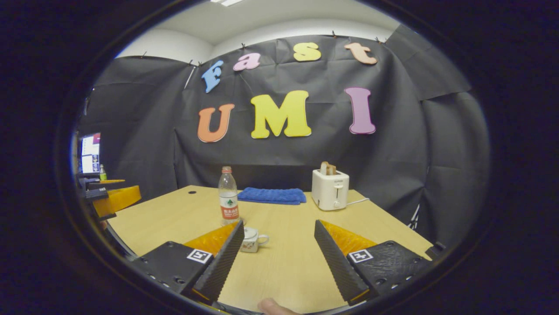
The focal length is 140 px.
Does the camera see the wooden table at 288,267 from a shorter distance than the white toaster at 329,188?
yes
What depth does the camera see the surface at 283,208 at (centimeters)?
63.8 centimeters
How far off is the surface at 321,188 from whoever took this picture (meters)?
0.593 meters
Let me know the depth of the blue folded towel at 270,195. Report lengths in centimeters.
78.1 centimeters
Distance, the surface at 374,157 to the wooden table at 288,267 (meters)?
0.758 meters
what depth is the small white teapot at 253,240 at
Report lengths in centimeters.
30.1 centimeters
